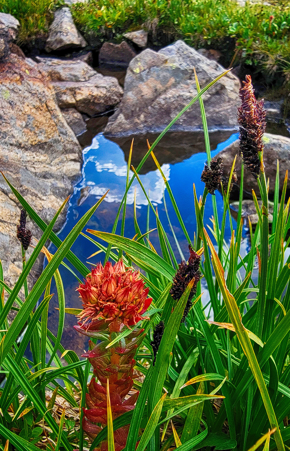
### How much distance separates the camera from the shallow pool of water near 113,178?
60.7 cm

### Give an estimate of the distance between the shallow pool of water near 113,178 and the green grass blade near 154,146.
32.4 cm

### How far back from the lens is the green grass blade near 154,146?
28.7 cm

